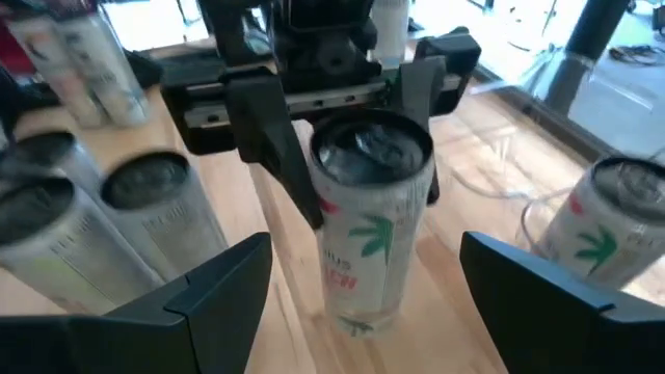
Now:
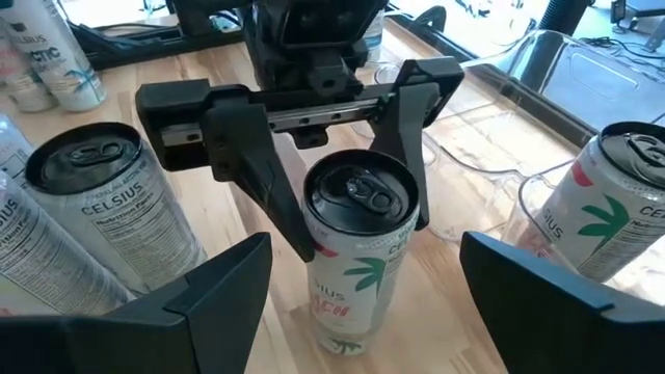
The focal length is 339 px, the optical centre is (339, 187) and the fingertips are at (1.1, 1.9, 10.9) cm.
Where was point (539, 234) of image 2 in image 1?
[541, 255]
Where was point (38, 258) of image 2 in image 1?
[106, 262]
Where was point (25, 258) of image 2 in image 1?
[96, 262]
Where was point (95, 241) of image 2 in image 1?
[149, 249]
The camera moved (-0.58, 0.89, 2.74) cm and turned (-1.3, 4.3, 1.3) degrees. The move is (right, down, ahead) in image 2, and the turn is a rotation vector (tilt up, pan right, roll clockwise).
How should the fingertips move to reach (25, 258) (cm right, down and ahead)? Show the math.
In image 1: (96, 262)
Lens distortion: small
Corrected for the turn = (96, 262) rotated by (1.3, -4.3, -1.3) degrees = (58, 264)
Disparity in x = 58 − 25 = 33 px
Pixels from centre = 58 − 339 = -281 px
Depth = (focal length × move right − pixels from centre × move ahead) / disparity = (339 × (-0.58) − (-281) × 2.74) / 33 = (-196.62 − (-769.94)) / 33 = 573.32 / 33 = 17.4 cm
Right of the camera ≈ -16.3 cm
Down from the camera ≈ 3.7 cm
From the fingertips = (right, down, depth) − fingertips = (-16.3, 3.7, 17.4) − (1.1, 1.9, 10.9) = (-17.4, 1.8, 6.5) cm
Would closing now pinch that exact spot? no
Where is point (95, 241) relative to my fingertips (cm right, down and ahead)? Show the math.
In image 1: (149, 249)
Lens distortion: small, but the shift is too small to rely on once the turn is undone
Estimated depth ≈ 18.1 cm
Right of the camera ≈ -13.2 cm
Down from the camera ≈ 2.9 cm
From the fingertips = (right, down, depth) − fingertips = (-13.2, 2.9, 18.1) − (1.1, 1.9, 10.9) = (-14.3, 1.0, 7.2) cm
Would closing now pinch that exact spot? no
